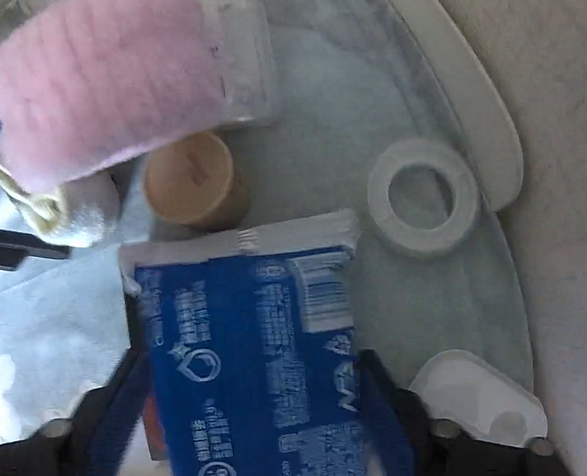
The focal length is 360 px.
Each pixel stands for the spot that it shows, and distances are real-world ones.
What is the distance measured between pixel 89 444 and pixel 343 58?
144 millimetres

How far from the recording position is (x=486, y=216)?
0.357 ft

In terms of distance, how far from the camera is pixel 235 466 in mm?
82

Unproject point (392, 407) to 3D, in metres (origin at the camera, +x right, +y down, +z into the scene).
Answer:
(0.026, 0.042, 0.082)

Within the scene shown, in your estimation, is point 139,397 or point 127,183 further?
point 127,183

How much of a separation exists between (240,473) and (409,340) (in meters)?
0.06

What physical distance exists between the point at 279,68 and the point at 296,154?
0.04 m

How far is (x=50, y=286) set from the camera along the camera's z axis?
131 millimetres

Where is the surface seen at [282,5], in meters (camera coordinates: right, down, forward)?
(-0.002, -0.104, 0.139)

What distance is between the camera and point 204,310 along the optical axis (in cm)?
9.3

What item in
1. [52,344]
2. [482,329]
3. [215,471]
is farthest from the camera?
[52,344]

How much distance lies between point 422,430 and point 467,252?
0.06 meters

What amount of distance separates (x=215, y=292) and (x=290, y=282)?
0.02 m

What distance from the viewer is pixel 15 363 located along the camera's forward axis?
0.419 feet

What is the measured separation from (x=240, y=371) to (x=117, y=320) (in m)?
0.06

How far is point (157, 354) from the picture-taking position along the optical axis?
0.291ft

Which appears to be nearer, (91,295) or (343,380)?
(343,380)

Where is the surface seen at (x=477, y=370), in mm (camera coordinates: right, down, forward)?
(59, 40, 98)

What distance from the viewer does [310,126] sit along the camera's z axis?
122 millimetres

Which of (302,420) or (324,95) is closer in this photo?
(302,420)

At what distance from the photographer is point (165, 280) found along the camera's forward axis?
0.10 m

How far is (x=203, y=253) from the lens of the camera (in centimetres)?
10.3

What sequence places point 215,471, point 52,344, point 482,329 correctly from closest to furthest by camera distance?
point 215,471, point 482,329, point 52,344
